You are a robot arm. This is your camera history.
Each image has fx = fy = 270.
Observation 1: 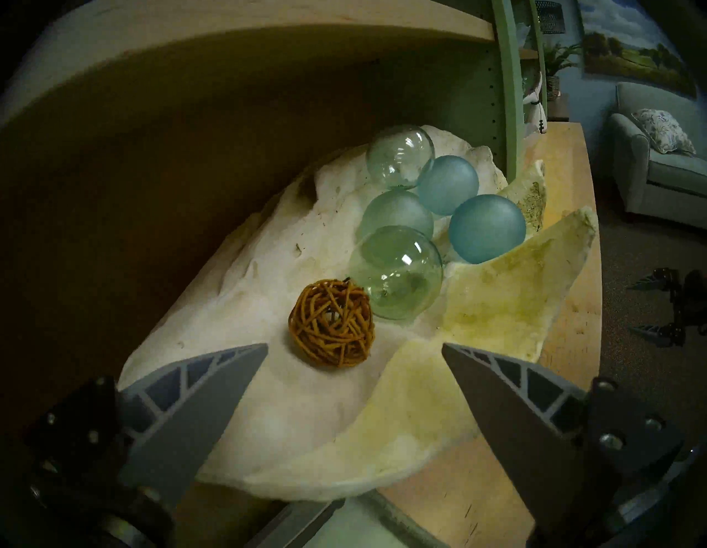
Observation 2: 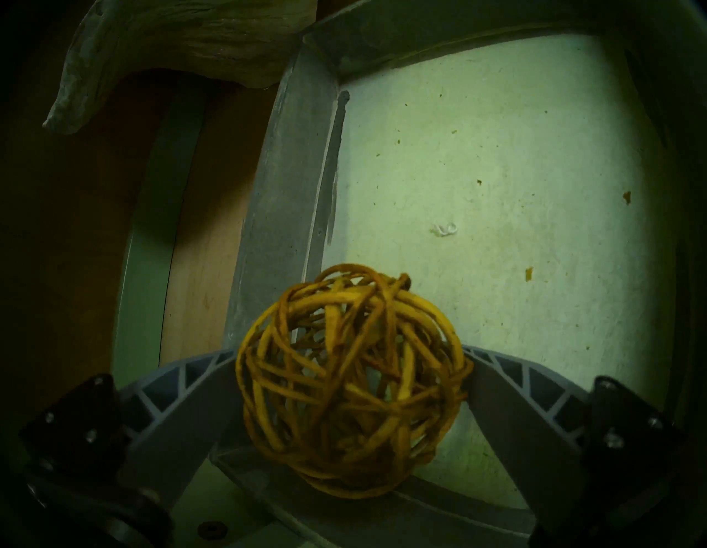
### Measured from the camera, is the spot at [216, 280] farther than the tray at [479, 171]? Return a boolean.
True

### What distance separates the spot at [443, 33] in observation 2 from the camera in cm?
14.0 cm.

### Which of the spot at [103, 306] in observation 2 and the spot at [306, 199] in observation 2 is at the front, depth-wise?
The spot at [306, 199] in observation 2.

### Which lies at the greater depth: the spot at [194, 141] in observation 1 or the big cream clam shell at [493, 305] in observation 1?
The spot at [194, 141] in observation 1.

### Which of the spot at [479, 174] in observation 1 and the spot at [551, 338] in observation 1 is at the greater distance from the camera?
The spot at [479, 174] in observation 1.

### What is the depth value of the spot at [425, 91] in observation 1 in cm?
49.3 cm.

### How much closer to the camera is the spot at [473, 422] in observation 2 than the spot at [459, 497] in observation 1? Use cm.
9.4 cm.

